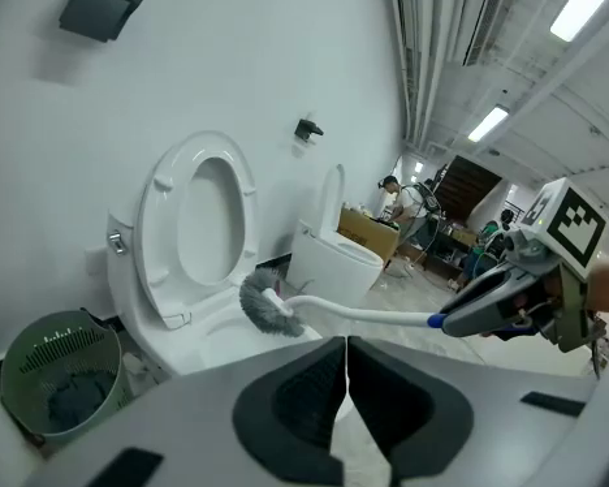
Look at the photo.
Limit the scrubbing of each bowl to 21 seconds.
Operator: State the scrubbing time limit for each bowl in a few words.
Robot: 21 seconds
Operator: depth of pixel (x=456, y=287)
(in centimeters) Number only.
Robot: 285.1
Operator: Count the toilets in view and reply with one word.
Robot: Two
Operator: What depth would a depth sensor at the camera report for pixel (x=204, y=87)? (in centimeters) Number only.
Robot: 58.4
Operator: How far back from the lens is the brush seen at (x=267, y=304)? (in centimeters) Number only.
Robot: 24.8
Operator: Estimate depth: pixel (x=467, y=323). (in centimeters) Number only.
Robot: 14.0
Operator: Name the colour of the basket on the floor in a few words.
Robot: Green
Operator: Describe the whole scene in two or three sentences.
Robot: A gripper holds a round-headed brush with a curved white handle over a white toilet whose lid is raised, beside a green basket. Another white toilet stands further along the white wall. People are working among boxes and equipment in the background, under bright ceiling lights.
